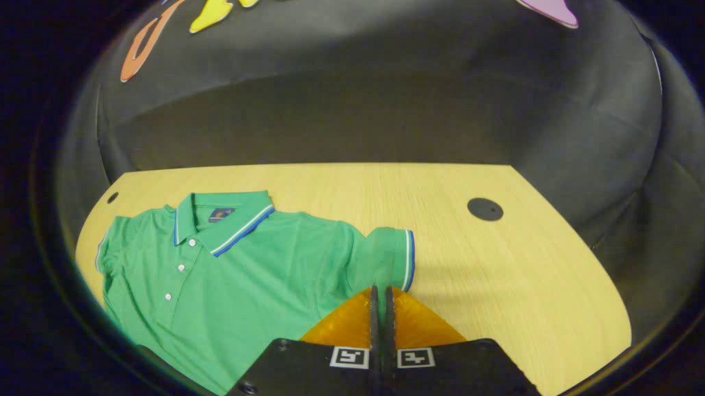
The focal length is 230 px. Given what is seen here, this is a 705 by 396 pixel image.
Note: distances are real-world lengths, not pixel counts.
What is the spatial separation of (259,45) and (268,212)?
285 millimetres

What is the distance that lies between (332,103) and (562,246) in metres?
0.41

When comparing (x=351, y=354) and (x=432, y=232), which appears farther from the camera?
(x=432, y=232)

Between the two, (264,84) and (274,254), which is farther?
(264,84)

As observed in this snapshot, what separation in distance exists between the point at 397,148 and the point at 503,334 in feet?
1.14

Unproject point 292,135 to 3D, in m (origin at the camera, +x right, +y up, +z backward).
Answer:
(-0.106, 0.121, -0.357)

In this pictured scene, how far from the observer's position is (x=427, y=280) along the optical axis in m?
0.19

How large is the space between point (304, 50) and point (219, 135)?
9.53 inches

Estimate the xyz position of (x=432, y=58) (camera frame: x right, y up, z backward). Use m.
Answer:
(0.101, 0.219, -0.230)

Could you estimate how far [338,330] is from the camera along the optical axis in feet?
0.28

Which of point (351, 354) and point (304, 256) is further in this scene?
point (304, 256)

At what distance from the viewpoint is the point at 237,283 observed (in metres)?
0.19

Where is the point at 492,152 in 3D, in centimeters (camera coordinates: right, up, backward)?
(26.3, 9.8, -34.9)

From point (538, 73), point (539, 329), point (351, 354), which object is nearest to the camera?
point (351, 354)

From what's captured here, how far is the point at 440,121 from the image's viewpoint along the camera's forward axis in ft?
1.03

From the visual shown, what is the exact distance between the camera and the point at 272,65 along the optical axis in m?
0.26

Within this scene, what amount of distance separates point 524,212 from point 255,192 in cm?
41.3

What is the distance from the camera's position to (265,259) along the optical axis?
0.721ft

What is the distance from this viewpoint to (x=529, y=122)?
27.4cm

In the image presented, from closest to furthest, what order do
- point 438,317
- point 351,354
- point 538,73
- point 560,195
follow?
point 351,354, point 438,317, point 538,73, point 560,195

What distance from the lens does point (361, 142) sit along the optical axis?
36.4 centimetres

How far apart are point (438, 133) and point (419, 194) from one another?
12.6cm

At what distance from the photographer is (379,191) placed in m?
0.33
